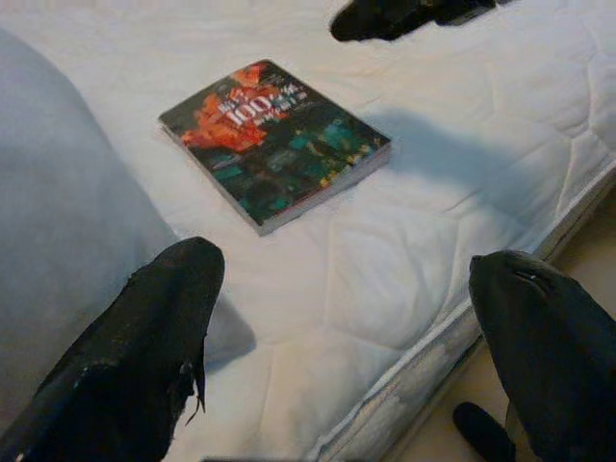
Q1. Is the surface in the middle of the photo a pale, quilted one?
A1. Yes, it is a pale, quilted surface.

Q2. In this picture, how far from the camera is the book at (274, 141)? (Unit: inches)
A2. 14.7

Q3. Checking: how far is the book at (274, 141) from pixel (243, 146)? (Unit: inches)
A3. 1.2

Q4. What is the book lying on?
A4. The book is lying on a white quilted mattress.

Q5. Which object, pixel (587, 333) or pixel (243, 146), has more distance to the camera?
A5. pixel (243, 146)

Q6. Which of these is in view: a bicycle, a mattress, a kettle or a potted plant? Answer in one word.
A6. Mattress

